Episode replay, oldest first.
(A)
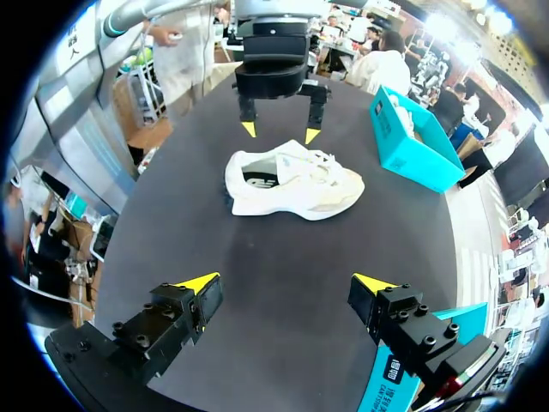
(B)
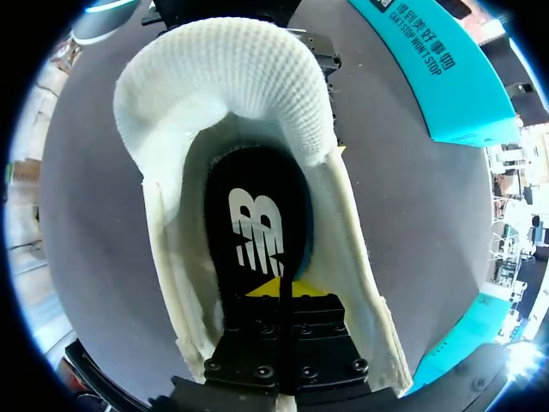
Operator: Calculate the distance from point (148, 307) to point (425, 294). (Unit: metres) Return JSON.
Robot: {"answer_m": 0.334}
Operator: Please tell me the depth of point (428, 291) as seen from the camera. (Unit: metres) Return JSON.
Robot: {"answer_m": 0.177}
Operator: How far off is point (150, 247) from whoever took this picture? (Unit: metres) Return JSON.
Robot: {"answer_m": 0.119}
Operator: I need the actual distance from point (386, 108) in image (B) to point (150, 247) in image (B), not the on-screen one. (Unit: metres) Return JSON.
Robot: {"answer_m": 0.273}
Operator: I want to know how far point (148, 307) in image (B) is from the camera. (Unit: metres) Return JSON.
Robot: {"answer_m": 0.117}
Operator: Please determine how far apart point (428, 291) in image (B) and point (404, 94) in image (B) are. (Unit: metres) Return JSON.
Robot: {"answer_m": 0.271}
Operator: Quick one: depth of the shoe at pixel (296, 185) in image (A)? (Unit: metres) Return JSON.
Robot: {"answer_m": 0.283}
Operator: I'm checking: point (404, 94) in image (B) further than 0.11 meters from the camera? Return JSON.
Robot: {"answer": true}
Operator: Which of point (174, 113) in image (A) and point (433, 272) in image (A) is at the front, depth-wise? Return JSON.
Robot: {"answer": "point (433, 272) in image (A)"}
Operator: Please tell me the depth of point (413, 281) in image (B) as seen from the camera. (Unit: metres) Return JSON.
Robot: {"answer_m": 0.169}
